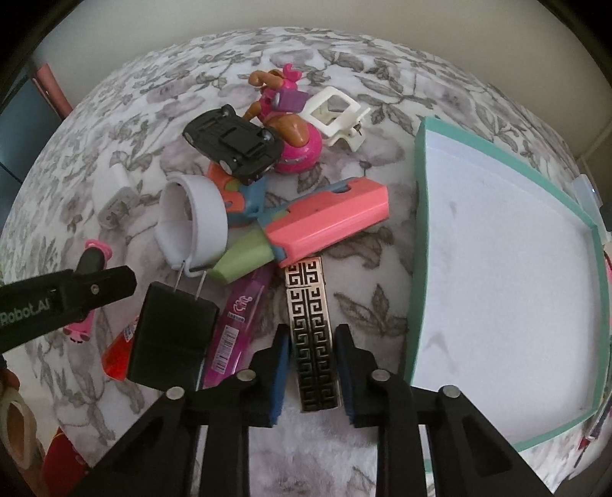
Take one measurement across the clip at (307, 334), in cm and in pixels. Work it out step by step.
Real size ~ 1.9 cm
Endpoints: (292, 337), (331, 331)
Size in the image = sqrt((331 - 292)**2 + (337 - 331)**2) = 39 px
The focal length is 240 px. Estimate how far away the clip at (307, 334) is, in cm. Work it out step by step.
Distance = focal length * real size / size in the image = 240 * 1.9 / 39 = 11.7 cm
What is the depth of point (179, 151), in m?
0.170
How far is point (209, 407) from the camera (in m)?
0.062
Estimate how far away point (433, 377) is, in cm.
11.5
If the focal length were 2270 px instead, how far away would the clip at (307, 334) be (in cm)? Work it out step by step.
Distance = focal length * real size / size in the image = 2270 * 1.9 / 39 = 110.6 cm
